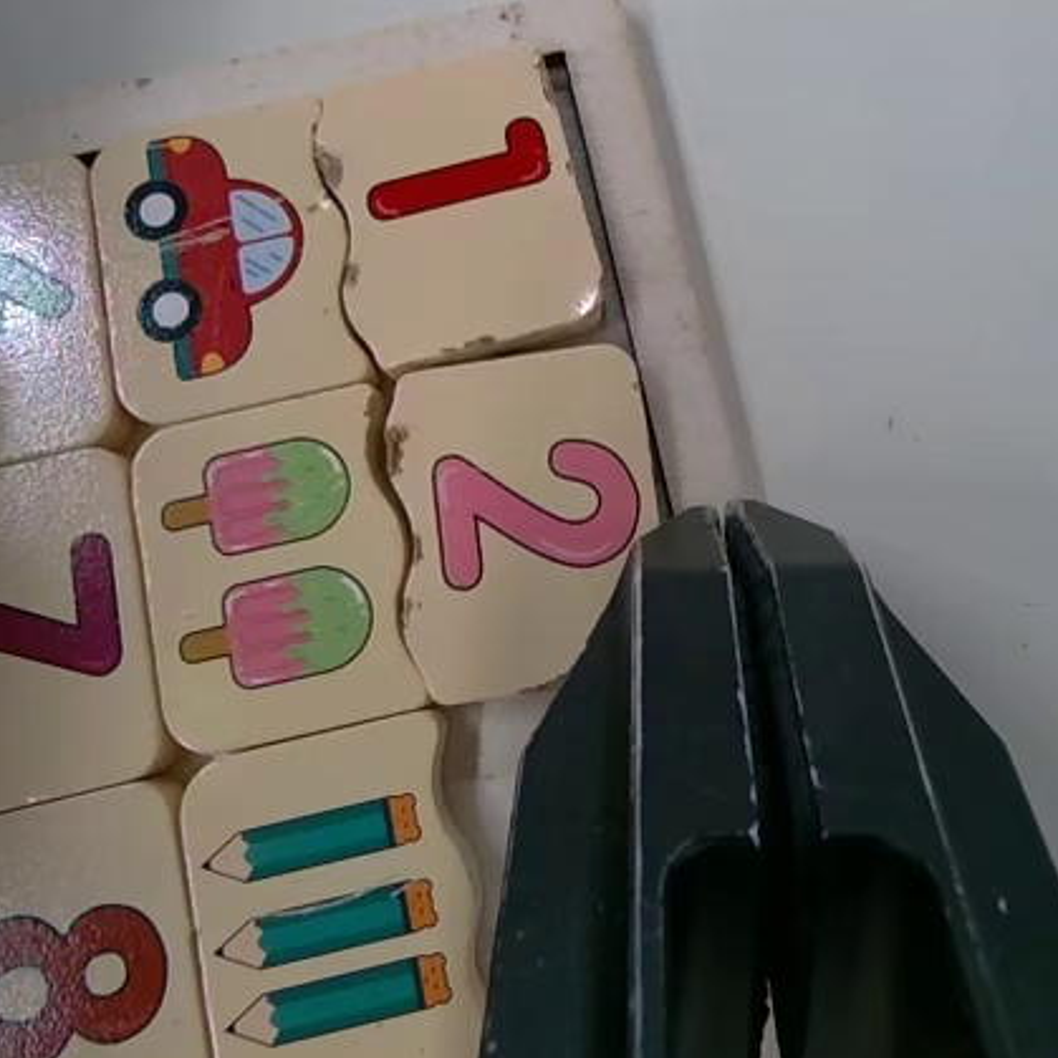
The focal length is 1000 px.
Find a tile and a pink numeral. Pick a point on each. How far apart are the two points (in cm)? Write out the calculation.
Tile: pixel (450, 172), depth ~ 11.4 cm
Pink numeral: pixel (470, 501), depth ~ 10.7 cm
Gap in the image plane ~ 3.8 cm
Depth gap = 11.4 - 10.7 = 0.7 cm
Distance = sqrt(gap in the image plane**2 + depth gap**2) = sqrt(3.8**2 + 0.7**2) = 3.9 cm
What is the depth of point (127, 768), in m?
0.10
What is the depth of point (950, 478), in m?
0.11
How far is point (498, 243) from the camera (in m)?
0.11
